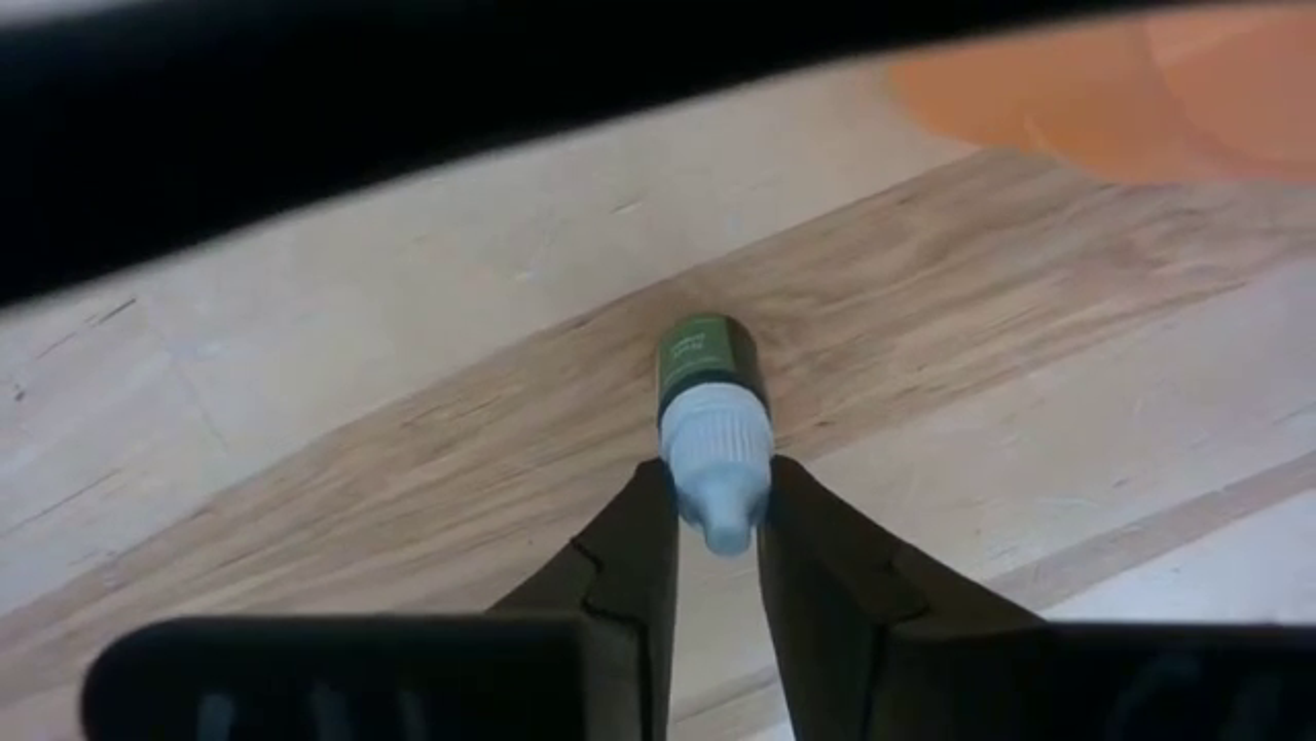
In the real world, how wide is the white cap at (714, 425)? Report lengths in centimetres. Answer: 1.5
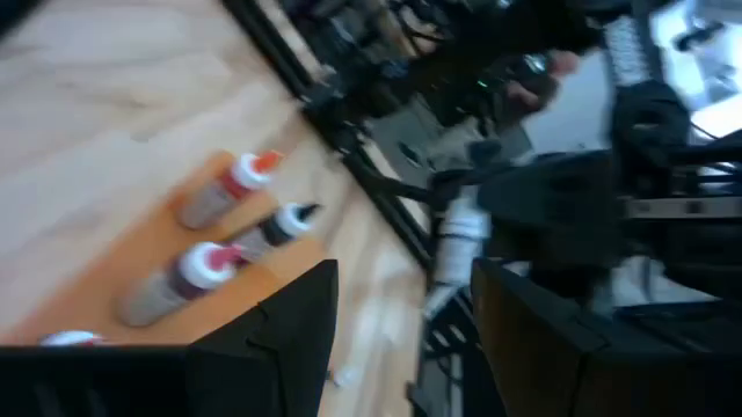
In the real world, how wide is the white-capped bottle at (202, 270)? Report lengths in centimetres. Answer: 2.5
